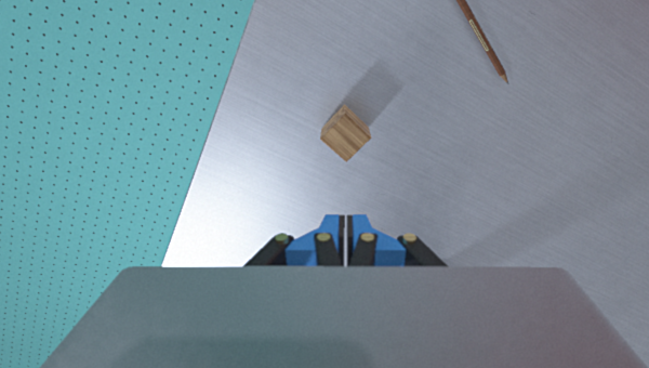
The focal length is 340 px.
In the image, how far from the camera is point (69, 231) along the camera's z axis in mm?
1497

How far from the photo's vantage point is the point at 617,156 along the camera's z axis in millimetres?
375

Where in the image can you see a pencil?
(472, 20)

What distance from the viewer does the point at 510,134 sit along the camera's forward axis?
1.211 feet

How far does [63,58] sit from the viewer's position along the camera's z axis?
117.9 centimetres

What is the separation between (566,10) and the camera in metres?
0.31

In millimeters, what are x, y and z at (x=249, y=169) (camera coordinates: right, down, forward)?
(-85, -16, 401)

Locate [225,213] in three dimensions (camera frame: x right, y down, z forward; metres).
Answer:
(-0.121, 0.038, 0.430)

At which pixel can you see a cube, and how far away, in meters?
(345, 133), 0.338 meters

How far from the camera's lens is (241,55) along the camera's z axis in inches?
13.56

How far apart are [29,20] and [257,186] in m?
1.21

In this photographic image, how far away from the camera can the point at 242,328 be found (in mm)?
69

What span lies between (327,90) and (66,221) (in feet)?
5.12

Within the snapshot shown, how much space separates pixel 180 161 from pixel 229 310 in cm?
136.7

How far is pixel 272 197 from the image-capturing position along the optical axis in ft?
1.37
